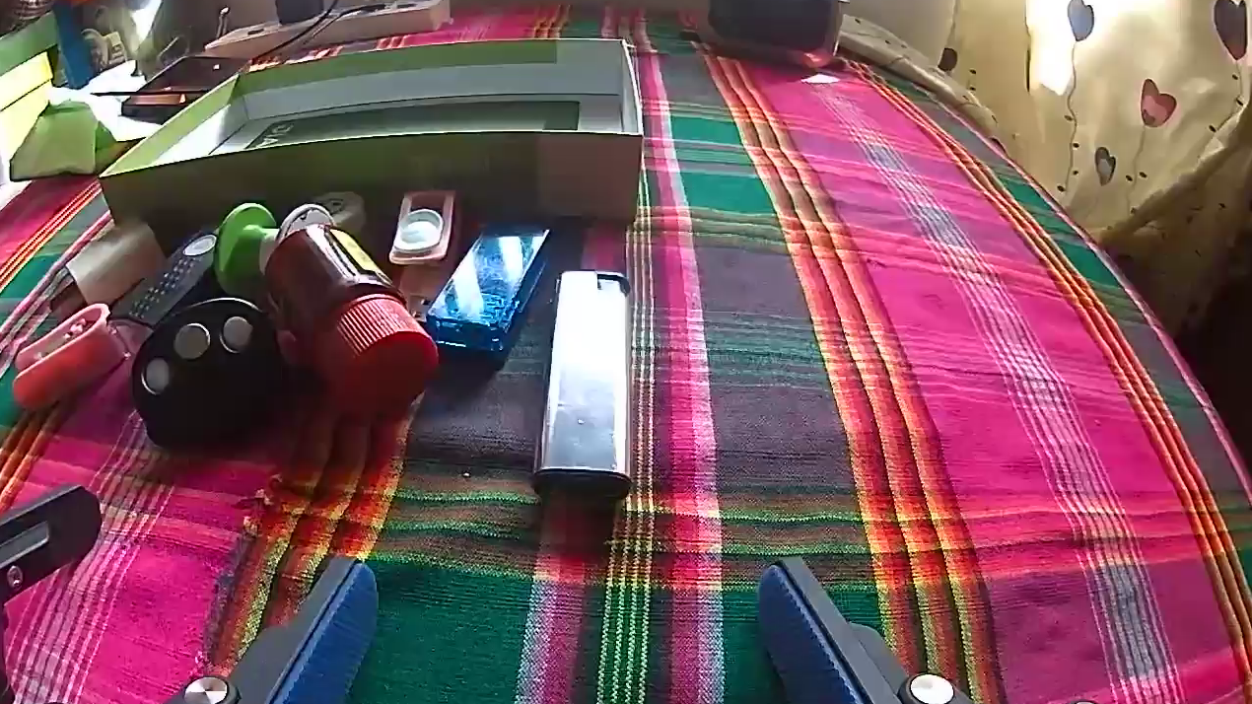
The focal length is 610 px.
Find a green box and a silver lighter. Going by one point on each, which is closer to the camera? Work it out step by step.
Green box: pixel (311, 115), depth ≈ 31.4 cm
Silver lighter: pixel (585, 440), depth ≈ 13.7 cm
Compare the depths: 13.7 < 31.4
Answer: silver lighter
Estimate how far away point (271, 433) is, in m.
0.151
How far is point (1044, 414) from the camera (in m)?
0.153
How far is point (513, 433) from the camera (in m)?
0.151
